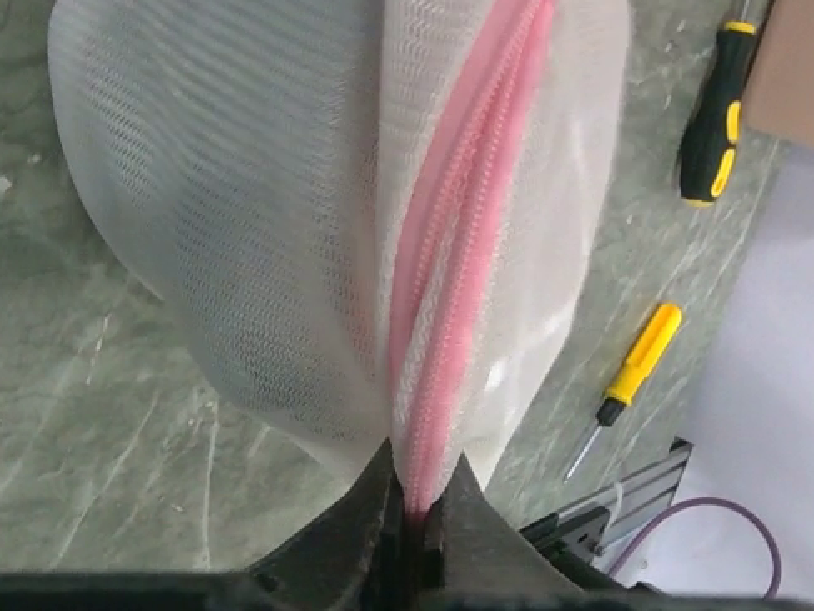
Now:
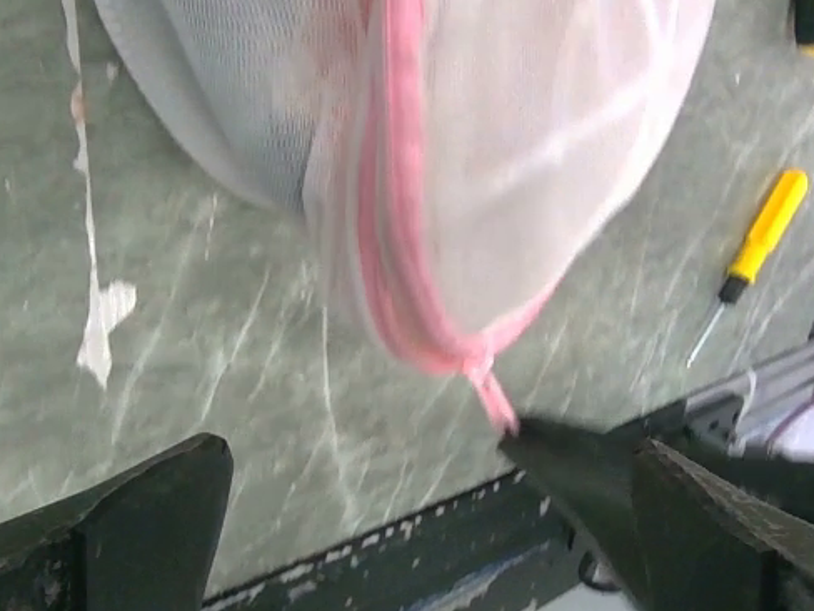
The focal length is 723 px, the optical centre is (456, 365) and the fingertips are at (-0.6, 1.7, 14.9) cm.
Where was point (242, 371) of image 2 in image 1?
[113, 504]
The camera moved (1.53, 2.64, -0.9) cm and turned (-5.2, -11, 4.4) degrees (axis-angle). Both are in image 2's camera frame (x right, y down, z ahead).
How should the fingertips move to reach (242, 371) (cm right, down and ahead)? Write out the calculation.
In image 1: (113, 504)
Lens distortion: small
Without the rotation = (113, 504) rotated by (5.2, 11, -4.4) degrees = (282, 449)
Disparity in y = 449 - 371 = 78 px
Pixels from centre = 449 - 365 = 84 px
Depth = (focal length * move down - pixels from centre * move ahead) / disparity = (723 * 2.64 - 84 * (-0.9)) / 78 = (1908.72 - (-75.6)) / 78 = 1984.32 / 78 = 25.4 cm
Right of the camera = (x - centre x) * depth / focal length = (242 - 456) * 25.4 / 723 = -7.5 cm
Down from the camera = (y - centre y) * depth / focal length = (371 - 365) * 25.4 / 723 = 0.2 cm
Offset = (right, down, depth) - fingertips = (-7.5, 0.2, 25.4) - (-0.6, 1.7, 14.9) = (-6.9, -1.5, 10.5) cm
Between the fingers? no
